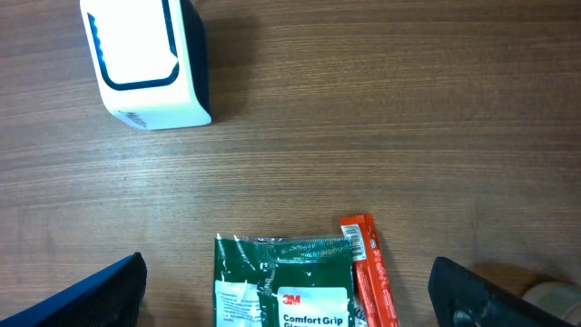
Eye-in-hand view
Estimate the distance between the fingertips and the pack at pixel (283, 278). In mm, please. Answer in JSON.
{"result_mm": 179}
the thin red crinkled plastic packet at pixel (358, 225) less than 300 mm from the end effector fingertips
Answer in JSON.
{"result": true}
